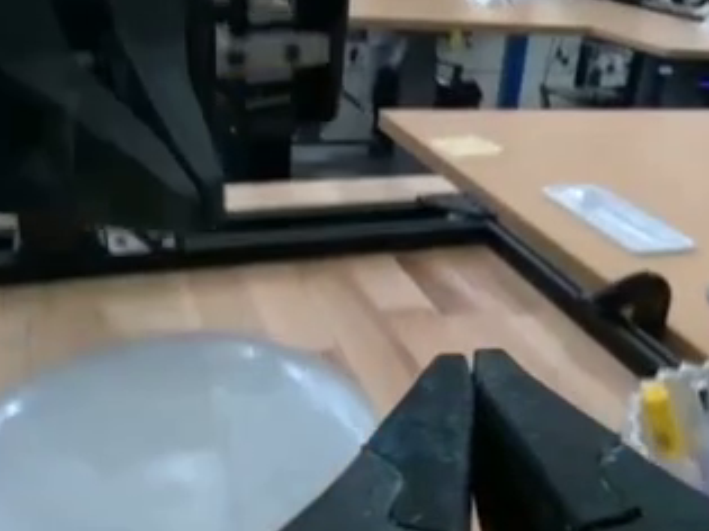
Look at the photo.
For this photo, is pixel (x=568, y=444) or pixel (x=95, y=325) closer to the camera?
Pixel (x=568, y=444)
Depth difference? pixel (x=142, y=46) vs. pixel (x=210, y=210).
Approximately 3.0 cm
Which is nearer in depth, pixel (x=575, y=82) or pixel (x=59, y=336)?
Pixel (x=59, y=336)
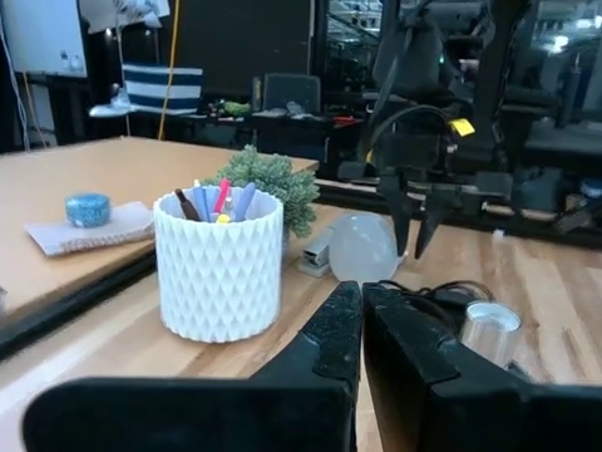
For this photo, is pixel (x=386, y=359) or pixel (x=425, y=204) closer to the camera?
Pixel (x=386, y=359)
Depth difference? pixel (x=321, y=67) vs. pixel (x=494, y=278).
Approximately 298.2 cm
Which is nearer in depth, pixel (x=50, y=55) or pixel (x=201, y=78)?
Pixel (x=201, y=78)
